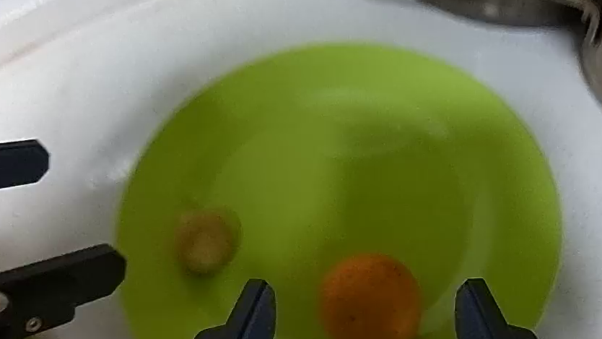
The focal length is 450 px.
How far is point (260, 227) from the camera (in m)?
0.216
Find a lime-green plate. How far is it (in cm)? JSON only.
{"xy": [345, 121], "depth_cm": 25.5}
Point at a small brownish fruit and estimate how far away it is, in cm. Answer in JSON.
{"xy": [206, 241], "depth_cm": 18.9}
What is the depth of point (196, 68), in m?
0.298
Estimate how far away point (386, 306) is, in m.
0.155
